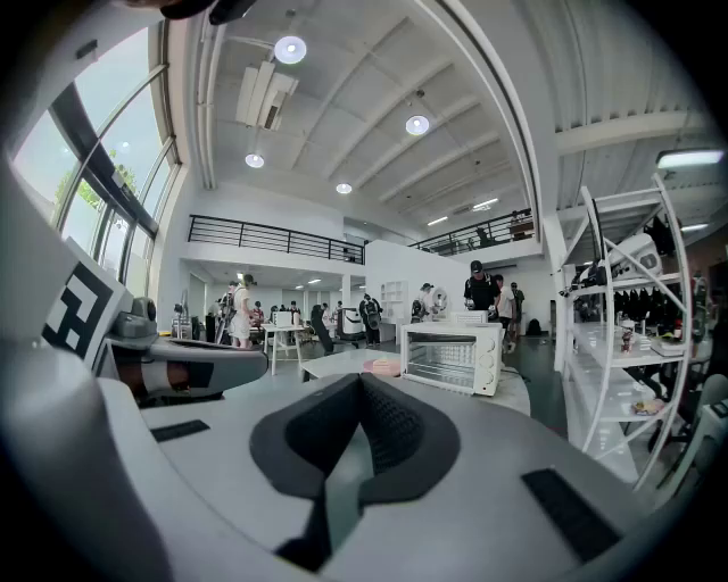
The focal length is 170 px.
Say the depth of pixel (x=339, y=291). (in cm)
683.4 cm.
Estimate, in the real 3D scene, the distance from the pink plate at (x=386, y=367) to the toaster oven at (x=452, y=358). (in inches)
14.6 in.
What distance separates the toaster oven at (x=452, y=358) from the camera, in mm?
849 mm.
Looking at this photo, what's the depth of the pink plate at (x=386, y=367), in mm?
891 mm.
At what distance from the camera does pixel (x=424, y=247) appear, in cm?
617.1 cm.
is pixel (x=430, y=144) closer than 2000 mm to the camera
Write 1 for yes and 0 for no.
0
